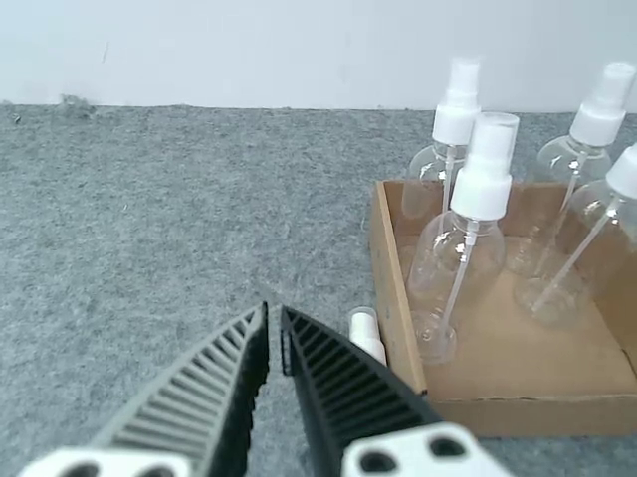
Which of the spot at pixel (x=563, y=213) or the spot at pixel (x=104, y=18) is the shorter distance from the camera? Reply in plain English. The spot at pixel (x=563, y=213) is in front.
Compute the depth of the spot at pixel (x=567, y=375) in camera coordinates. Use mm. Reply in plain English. That's 293 mm.
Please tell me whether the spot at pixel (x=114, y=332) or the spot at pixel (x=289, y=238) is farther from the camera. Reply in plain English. That's the spot at pixel (x=289, y=238).
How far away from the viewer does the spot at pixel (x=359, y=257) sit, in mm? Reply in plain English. I'd say 353 mm.
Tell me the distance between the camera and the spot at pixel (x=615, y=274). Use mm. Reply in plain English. It's 316 mm away.
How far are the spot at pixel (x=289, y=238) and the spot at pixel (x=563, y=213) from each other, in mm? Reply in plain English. It's about 201 mm.
